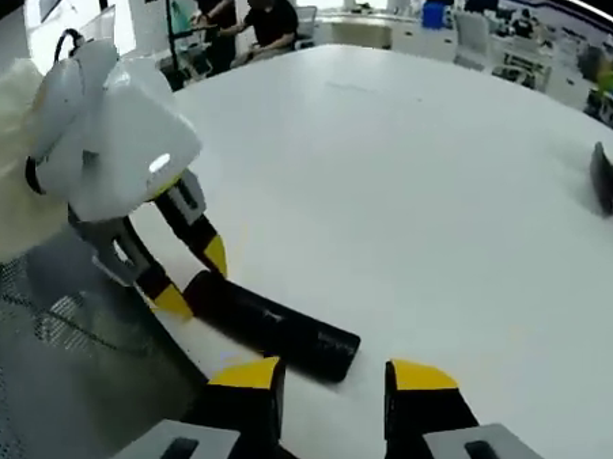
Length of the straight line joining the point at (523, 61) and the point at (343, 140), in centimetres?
255.8 cm
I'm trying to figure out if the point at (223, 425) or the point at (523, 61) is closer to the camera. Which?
The point at (223, 425)
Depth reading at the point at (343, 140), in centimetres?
42.1 cm
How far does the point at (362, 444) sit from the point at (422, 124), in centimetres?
48.0 cm
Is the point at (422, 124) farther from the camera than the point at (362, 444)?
Yes
